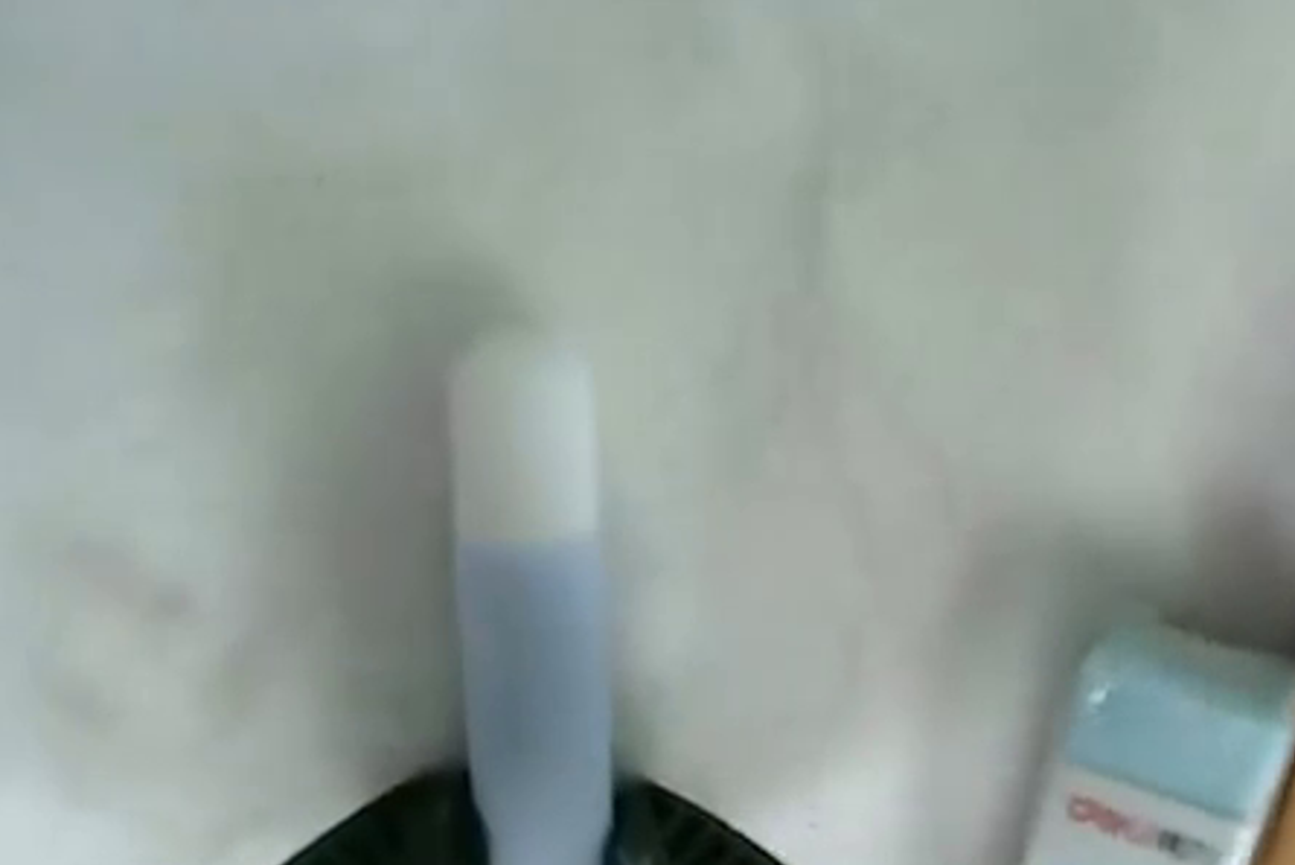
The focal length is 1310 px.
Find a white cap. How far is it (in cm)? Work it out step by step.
Position in the image: (525, 417)
Opposite edges: (519, 330), (529, 539)
Size in the image = sqrt((529 - 519)^2 + (539 - 330)^2) = 209 px
Physical size ≈ 1.9 cm
Distance = focal length * physical size / size in the image = 1310 * 1.9 / 209 = 11.9 cm
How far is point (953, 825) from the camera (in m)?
0.155
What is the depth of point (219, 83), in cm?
11.0
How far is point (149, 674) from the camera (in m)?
0.132
